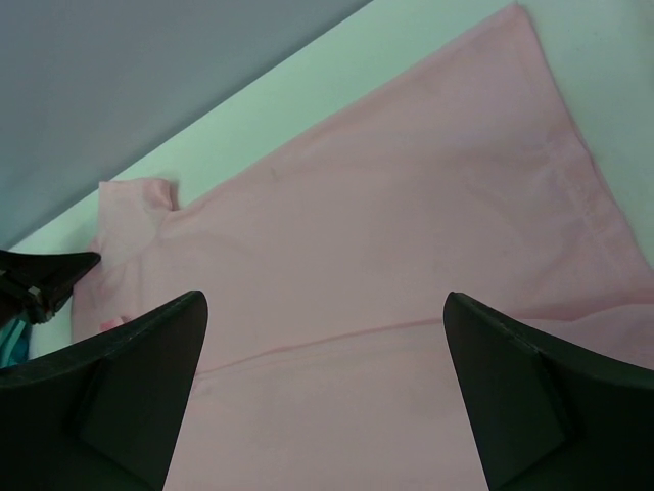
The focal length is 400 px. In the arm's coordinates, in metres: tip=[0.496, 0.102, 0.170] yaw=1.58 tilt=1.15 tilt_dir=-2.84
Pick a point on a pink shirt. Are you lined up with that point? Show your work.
Pink shirt: at (455, 179)
Spot straight below the gripper: (442, 308)
Offset right in the picture ~ 0.015 m
Offset up in the picture ~ 0.094 m
Picture right, in the arm's axes = (cos(yaw), sin(yaw)) = (cos(1.58), sin(1.58)) = (-0.009, 1.000)
Picture up, in the arm's axes = (-sin(yaw), cos(yaw)) = (-1.000, -0.009)
Move = offset right * picture right + offset up * picture up = 0.015 * (-0.009, 1.000) + 0.094 * (-1.000, -0.009) = (-0.094, 0.014) m
Target = tip + move = (0.496, 0.102) + (-0.094, 0.014) = (0.402, 0.116) m
Distance to move = sqrt((-0.094)**2 + 0.014**2) = 0.095 m
Lined up (within 0.02 m)? 0.095 >= 0.02, so no
